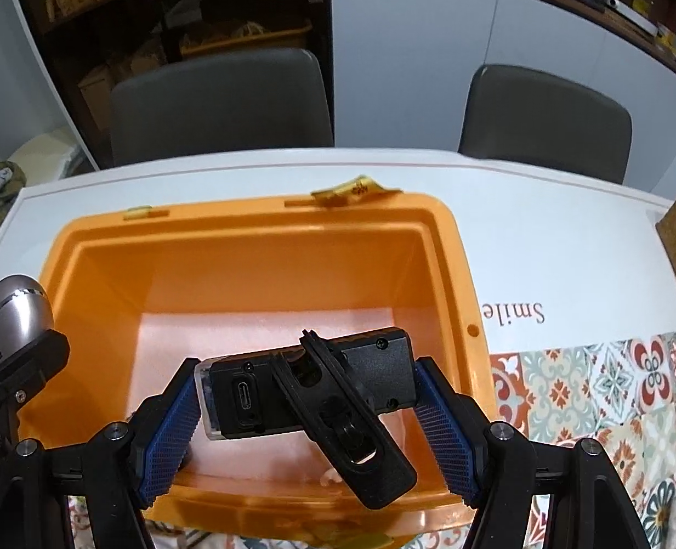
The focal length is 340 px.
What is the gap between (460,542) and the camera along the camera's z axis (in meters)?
0.215

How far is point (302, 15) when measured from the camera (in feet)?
2.698

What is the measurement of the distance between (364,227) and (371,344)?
123 mm

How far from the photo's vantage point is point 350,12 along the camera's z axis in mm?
583

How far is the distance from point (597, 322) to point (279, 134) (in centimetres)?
53.3

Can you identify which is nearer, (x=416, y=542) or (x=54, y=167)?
(x=416, y=542)

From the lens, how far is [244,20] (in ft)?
2.653

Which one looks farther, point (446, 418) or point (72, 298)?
point (72, 298)

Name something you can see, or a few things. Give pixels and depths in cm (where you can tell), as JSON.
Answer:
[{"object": "box", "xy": [260, 238], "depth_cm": 22.2}, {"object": "patterned tile cloth", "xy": [605, 392]}]

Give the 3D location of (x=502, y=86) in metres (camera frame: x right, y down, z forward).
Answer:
(0.248, -0.273, 0.399)

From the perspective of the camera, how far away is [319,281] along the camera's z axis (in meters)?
0.270

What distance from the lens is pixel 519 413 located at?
27.7cm

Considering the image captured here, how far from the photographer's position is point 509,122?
43.2cm

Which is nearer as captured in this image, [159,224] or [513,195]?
[159,224]

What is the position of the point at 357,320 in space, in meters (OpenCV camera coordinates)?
(0.018, 0.042, 0.314)

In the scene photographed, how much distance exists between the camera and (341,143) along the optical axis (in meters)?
0.894

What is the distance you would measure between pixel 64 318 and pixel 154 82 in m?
0.428

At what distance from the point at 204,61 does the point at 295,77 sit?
0.151m
